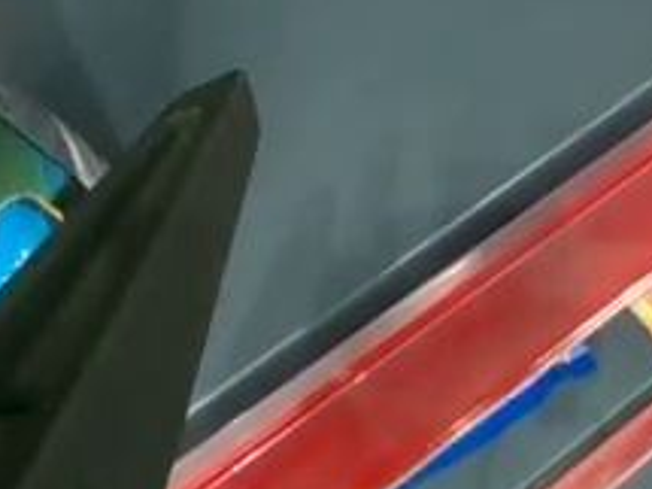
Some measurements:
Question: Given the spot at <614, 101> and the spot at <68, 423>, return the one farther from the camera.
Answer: the spot at <614, 101>

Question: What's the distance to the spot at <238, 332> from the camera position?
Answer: 22 centimeters

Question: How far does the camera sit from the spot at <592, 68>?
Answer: 23 centimeters

